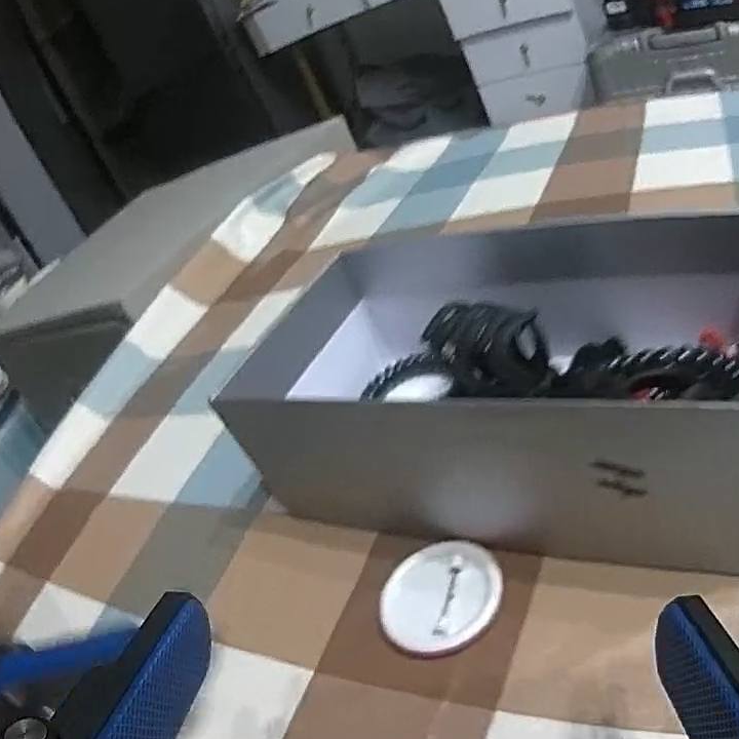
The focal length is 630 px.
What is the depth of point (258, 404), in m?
0.201
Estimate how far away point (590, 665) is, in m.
0.162
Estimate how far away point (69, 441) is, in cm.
38.1
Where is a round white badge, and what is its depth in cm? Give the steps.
Position in the image: (439, 601)
Edge pixels: (382, 628), (500, 569)
Apparent size = sqrt((500 - 382)**2 + (628 - 569)**2) = 132 px
Physical size ~ 4.1 cm
Depth = focal length * physical size / apparent size = 630 * 4.1 / 132 = 19.6 cm
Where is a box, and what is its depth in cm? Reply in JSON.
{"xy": [611, 481], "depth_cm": 15.6}
